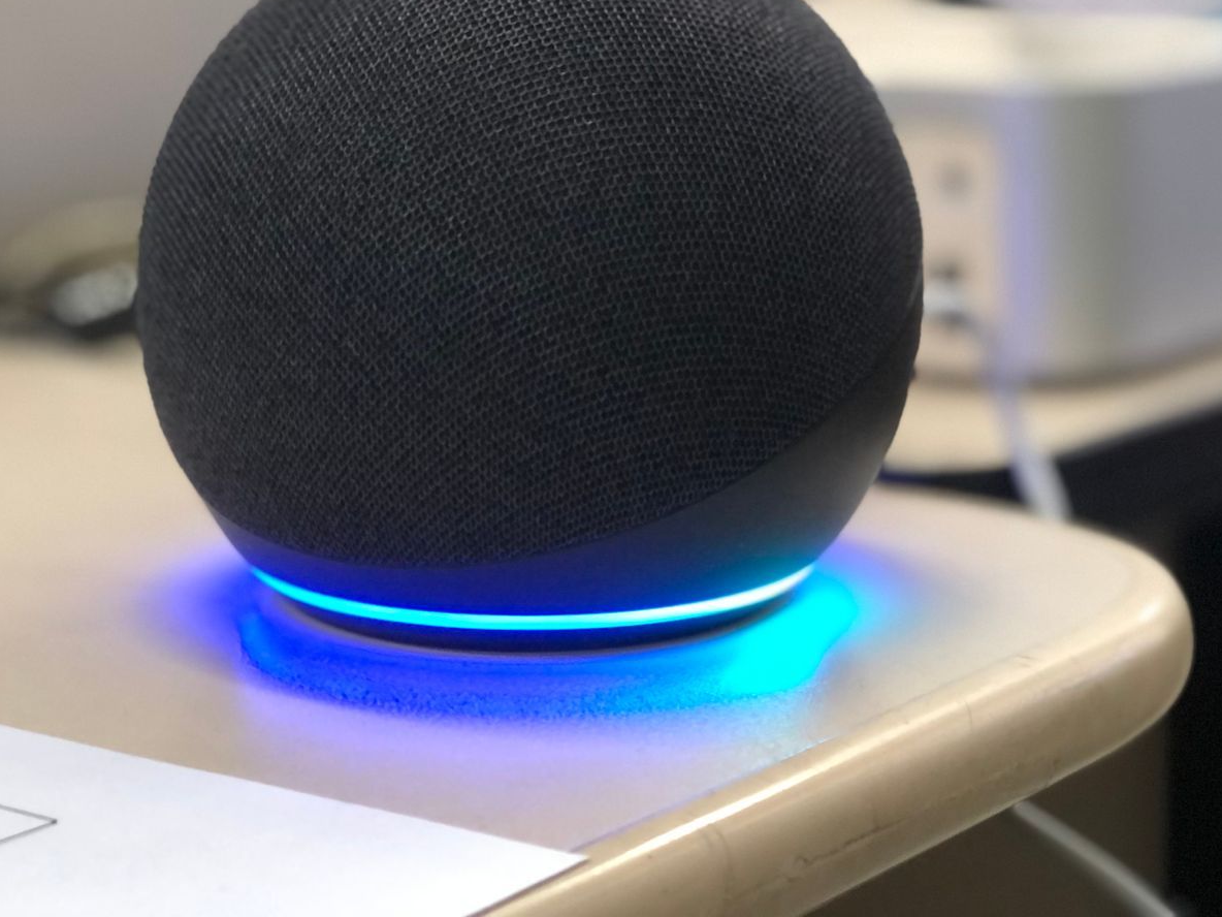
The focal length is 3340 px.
measured depth of the smart speaker near [526, 279]: 444 mm
